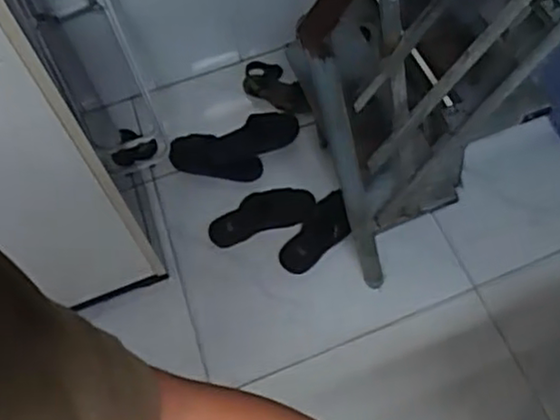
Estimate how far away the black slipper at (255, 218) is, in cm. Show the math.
Edges: (208, 231), (314, 196)
True size across the view ≈ 27.0 cm
Size in the image = √((314 − 208)² + (231 − 196)²) = 112 px
Focal length ≈ 690 px
Depth = focal length × true size ÷ size in the image = 690 × 27.0 ÷ 112 = 166.3 cm
